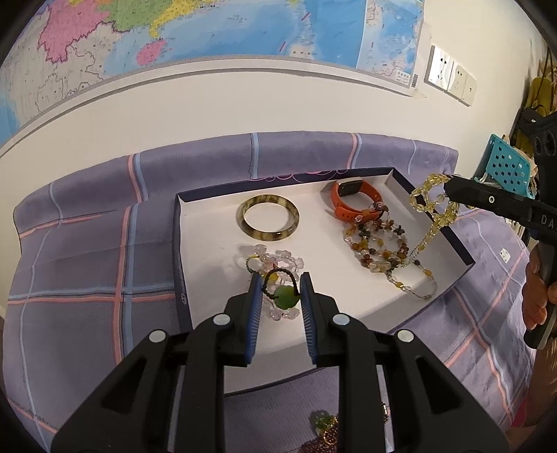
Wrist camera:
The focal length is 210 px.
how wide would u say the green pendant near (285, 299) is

~0.013 m

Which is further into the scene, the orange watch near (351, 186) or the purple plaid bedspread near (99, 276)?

the orange watch

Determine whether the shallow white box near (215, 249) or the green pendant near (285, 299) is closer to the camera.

the green pendant

